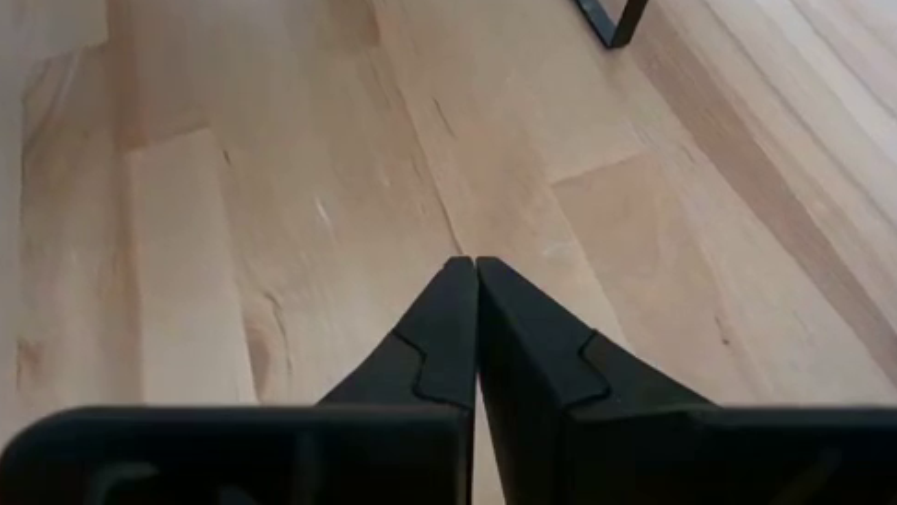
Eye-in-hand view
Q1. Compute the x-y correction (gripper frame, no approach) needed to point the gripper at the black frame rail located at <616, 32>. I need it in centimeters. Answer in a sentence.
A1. The in-plane displacement from the gripper axis to the black frame rail located at <616, 32> amounts to 8.1 centimeters right and 2.0 centimeters up.

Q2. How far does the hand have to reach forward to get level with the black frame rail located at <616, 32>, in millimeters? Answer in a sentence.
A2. Moving straight along its axis, the tool tip reaches the level of the black frame rail located at <616, 32> after 199 millimeters.

